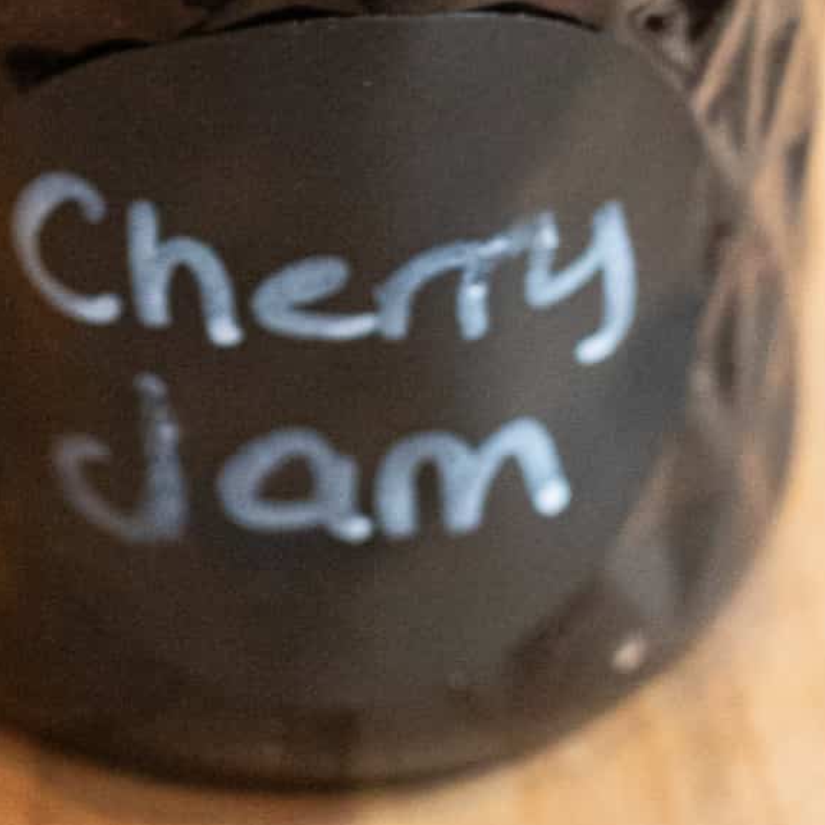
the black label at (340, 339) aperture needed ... 47 millimeters.
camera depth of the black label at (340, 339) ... 289 millimeters.
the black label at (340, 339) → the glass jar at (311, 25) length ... 23 millimeters.
